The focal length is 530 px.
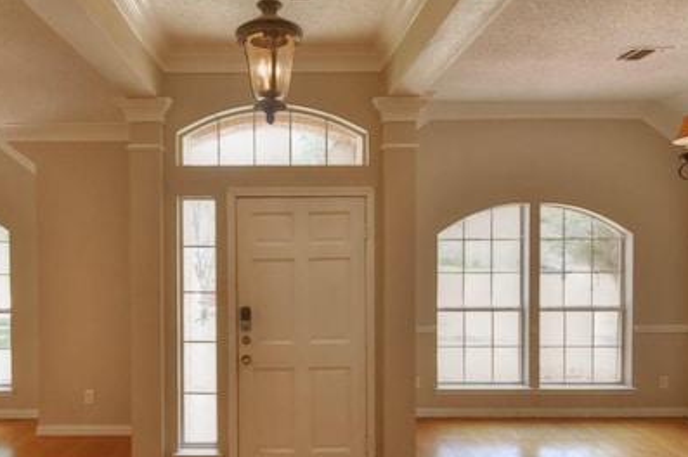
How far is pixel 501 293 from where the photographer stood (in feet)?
17.9

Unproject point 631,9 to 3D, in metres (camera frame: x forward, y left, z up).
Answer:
(3.22, -1.56, 1.21)

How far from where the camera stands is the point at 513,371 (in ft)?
17.9

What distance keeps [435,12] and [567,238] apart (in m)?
3.56

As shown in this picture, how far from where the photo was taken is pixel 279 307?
369cm

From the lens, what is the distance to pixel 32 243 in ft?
15.2

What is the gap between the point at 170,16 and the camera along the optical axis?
3.09 m

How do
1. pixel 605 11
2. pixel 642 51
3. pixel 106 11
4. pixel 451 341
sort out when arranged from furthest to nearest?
pixel 451 341 → pixel 642 51 → pixel 605 11 → pixel 106 11

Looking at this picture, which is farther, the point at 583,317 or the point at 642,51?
the point at 583,317

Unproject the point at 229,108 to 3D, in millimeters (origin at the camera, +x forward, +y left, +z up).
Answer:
(3613, 808, 835)

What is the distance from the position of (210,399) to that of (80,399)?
1.64m

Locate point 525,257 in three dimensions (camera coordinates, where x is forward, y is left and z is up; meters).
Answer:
(5.43, -1.72, -0.29)

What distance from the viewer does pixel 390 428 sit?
144 inches

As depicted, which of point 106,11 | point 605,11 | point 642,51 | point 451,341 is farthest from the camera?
point 451,341

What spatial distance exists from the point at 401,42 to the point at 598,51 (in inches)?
59.5

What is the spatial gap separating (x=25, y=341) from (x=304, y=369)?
9.42 ft

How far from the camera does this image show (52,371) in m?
4.38

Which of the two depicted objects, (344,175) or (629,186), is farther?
(629,186)

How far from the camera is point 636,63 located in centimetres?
425

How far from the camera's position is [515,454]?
4375mm

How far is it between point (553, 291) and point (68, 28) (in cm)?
485

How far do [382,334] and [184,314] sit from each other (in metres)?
1.41
